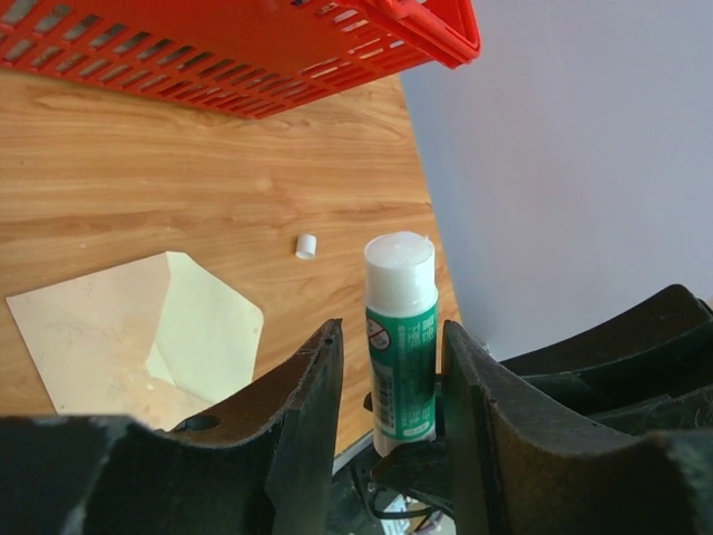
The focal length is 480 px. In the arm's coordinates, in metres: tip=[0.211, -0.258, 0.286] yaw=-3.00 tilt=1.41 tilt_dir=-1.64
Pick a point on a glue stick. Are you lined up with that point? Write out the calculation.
Glue stick: at (399, 253)
Going straight down, the gripper lands at: (35, 402)
Offset right in the picture ~ -0.030 m, after correcting for the viewing angle (in raw pixels, the point is right of the landing spot)
Offset up in the picture ~ 0.007 m
Picture right, in the arm's axes = (cos(yaw), sin(yaw)) = (cos(-3.00), sin(-3.00)) = (-0.990, -0.141)
Picture up, in the arm's axes = (-sin(yaw), cos(yaw)) = (0.141, -0.990)
Move = offset right * picture right + offset up * picture up = -0.030 * (-0.990, -0.141) + 0.007 * (0.141, -0.990) = (0.031, -0.003) m
Target = tip + move = (0.211, -0.258) + (0.031, -0.003) = (0.242, -0.261) m
Length of the move = sqrt(0.031**2 + (-0.003)**2) = 0.031 m
Lined up (within 0.02 m)? 0.031 >= 0.02, so no
